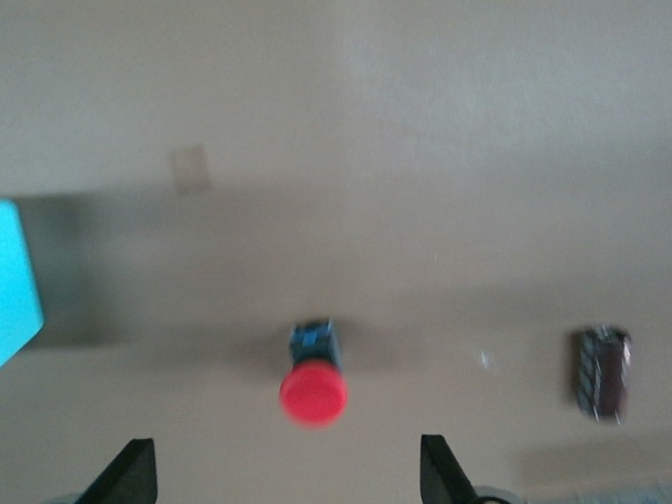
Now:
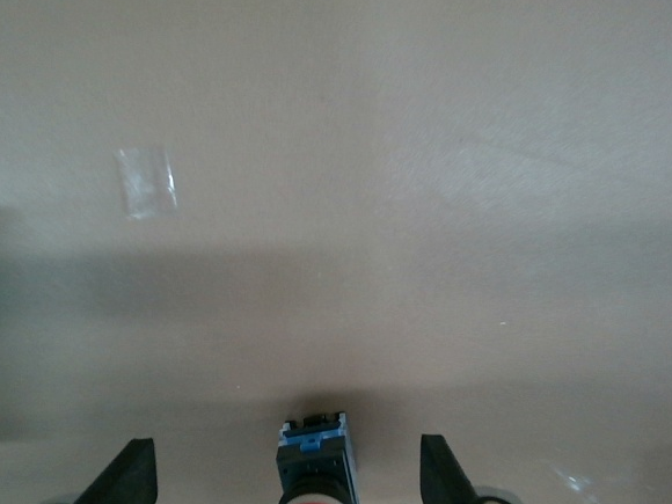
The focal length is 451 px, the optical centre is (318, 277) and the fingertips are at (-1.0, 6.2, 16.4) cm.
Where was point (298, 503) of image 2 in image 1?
[304, 367]
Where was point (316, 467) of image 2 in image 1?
[314, 352]
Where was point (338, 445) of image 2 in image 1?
[327, 340]
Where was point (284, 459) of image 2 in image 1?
[293, 348]
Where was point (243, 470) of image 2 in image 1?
[267, 361]
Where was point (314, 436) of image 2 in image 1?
[311, 334]
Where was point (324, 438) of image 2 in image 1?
[318, 337]
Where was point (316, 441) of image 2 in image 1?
[312, 338]
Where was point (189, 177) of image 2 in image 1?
[219, 166]
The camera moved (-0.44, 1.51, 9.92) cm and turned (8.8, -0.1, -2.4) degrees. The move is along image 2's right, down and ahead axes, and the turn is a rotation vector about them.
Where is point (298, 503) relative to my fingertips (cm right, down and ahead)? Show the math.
In image 1: (304, 367)
Lens distortion: small
Without the rotation = (304, 367) rotated by (-8.8, 0.1, 2.4) degrees = (299, 441)
Shift in y = 441 - 503 = -62 px
Pixels from centre = 441 - 277 = 164 px
Depth = (focal length · move down - pixels from centre · move ahead) / shift = (451 · 1.51 - 164 · 9.92) / (-62) = (681.01 - 1626.88) / (-62) = -945.87 / (-62) = 15.3 cm
Right of the camera = (x - centre x) · depth / focal length = (298 - 318) · 15.3 / 451 = -0.7 cm
Down from the camera = (y - centre y) · depth / focal length = (503 - 277) · 15.3 / 451 = 7.7 cm
Offset = (right, down, depth) - fingertips = (-0.7, 7.7, 15.3) - (-1.0, 6.2, 16.4) = (0.3, 1.5, -1.1) cm
If I closed now, would that point be between the fingertips? maybe
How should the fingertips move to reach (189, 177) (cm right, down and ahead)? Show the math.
In image 1: (219, 166)
Lens distortion: small
Without the rotation = (219, 166) rotated by (-8.8, 0.1, 2.4) degrees = (226, 233)
Shift in y = 233 - 177 = 56 px
Pixels from centre = 233 - 277 = -44 px
Depth = (focal length · move down - pixels from centre · move ahead) / shift = (451 · 1.51 - (-44) · 9.92) / 56 = (681.01 - (-436.48)) / 56 = 1117.49 / 56 = 20.0 cm
Right of the camera = (x - centre x) · depth / focal length = (189 - 318) · 20.0 / 451 = -5.7 cm
Down from the camera = (y - centre y) · depth / focal length = (177 - 277) · 20.0 / 451 = -4.4 cm
Offset = (right, down, depth) - fingertips = (-5.7, -4.4, 20.0) - (-1.0, 6.2, 16.4) = (-4.7, -10.6, 3.6) cm
If I closed now, would that point be between the fingertips? no
